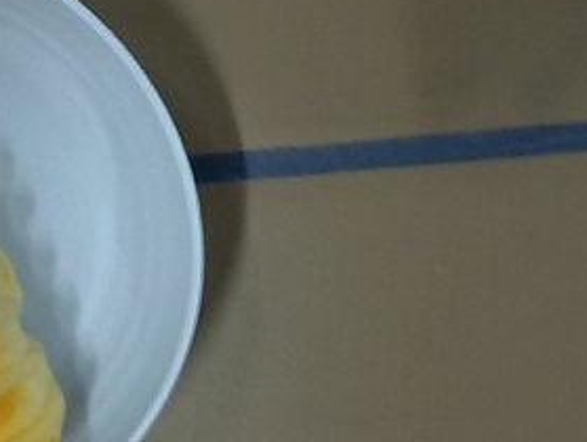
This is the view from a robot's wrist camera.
For this image, determine the depth of the spot at x=577, y=329. [millimeters] Return JSON.
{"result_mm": 334}
Range to the spot at x=520, y=304 (millimeters)? Return JSON.
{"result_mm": 331}
How far from the camera would you say the spot at x=335, y=415 is (millimeters)? Return JSON.
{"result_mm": 340}
Can you tell how far the spot at x=514, y=346 is from the camera (millimeters)? Return JSON.
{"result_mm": 335}
From the camera, how far is the spot at x=43, y=318 (millimeters)? Return JSON.
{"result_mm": 328}
depth of the spot at x=112, y=285
[millimeters] Return JSON.
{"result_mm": 323}
